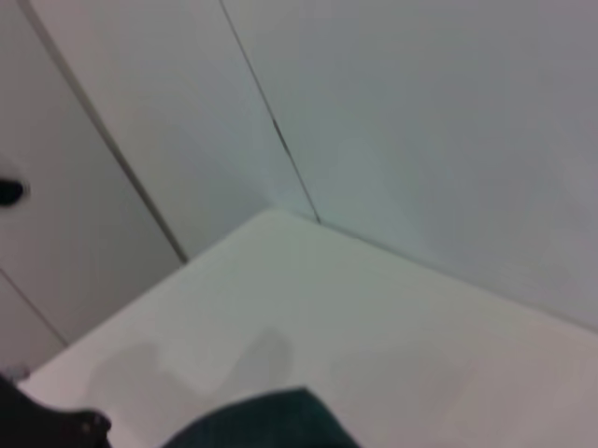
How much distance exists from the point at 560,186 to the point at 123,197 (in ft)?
3.724

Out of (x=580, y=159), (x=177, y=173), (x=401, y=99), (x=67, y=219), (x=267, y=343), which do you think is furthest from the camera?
(x=67, y=219)

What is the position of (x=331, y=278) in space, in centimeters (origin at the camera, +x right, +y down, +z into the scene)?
(2.9, 5.9, 62.7)

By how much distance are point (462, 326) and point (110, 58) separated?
0.672 metres

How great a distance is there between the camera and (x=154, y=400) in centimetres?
58.1

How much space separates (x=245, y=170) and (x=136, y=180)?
66.8 cm

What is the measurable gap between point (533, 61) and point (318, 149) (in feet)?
0.902

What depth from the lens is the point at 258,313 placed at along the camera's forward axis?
62.8cm

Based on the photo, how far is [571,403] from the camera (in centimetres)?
40.4

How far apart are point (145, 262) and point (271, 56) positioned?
100.3 centimetres

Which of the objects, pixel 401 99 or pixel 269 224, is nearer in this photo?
pixel 401 99

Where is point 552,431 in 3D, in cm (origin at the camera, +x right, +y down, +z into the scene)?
(17.1, 14.3, 39.5)

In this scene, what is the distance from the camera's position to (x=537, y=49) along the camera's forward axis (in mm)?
313

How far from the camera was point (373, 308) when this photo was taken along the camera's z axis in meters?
0.562

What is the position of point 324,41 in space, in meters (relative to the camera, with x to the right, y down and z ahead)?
(0.015, -0.144, 0.445)

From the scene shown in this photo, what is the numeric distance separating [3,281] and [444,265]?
1.099 metres

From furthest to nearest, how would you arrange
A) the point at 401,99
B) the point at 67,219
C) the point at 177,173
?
1. the point at 67,219
2. the point at 177,173
3. the point at 401,99

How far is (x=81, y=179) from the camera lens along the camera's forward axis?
1.277 meters

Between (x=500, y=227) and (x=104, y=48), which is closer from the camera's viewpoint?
(x=500, y=227)

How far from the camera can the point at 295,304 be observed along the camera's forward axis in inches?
24.23

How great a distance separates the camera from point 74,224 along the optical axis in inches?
51.34

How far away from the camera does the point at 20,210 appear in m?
1.240

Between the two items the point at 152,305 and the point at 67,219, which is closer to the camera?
the point at 152,305
